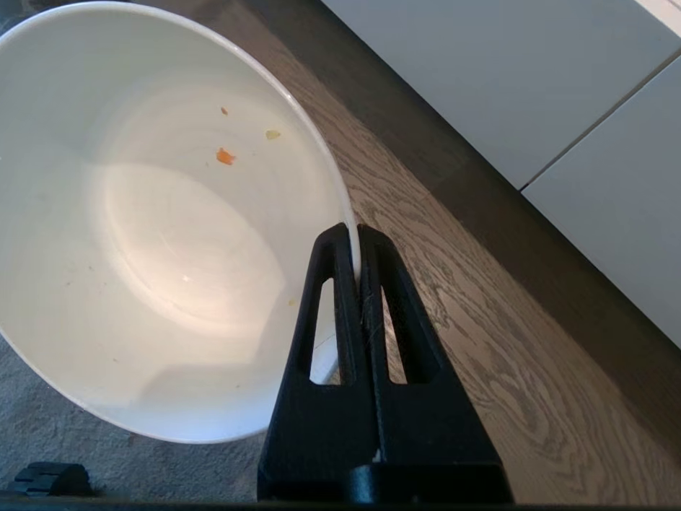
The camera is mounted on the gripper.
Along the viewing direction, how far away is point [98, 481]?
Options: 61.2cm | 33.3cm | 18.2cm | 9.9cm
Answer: 61.2cm
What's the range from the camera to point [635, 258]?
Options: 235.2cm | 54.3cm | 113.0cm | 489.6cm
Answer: 54.3cm
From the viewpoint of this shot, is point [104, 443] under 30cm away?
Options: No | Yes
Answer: No
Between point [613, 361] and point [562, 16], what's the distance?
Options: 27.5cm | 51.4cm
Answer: 51.4cm
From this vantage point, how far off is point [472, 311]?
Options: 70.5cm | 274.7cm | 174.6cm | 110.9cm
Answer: 70.5cm
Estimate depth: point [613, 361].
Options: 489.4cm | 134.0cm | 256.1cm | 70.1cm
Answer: 70.1cm
